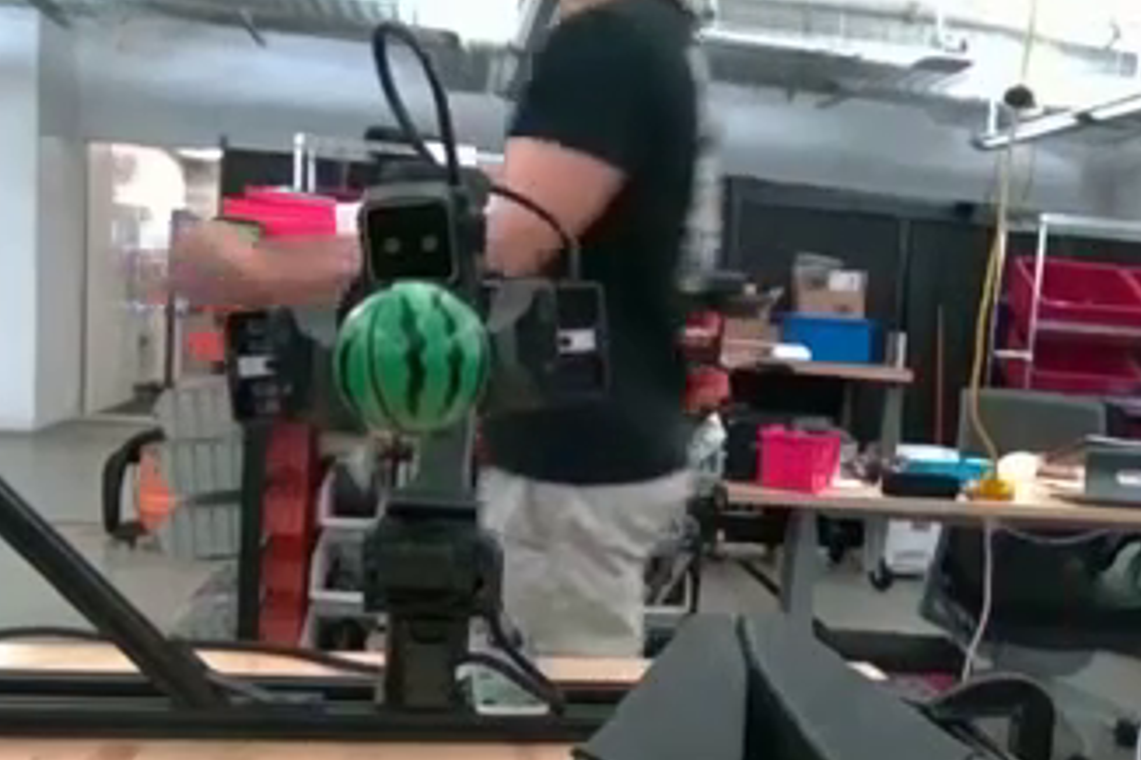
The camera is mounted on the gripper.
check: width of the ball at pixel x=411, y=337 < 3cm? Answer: no
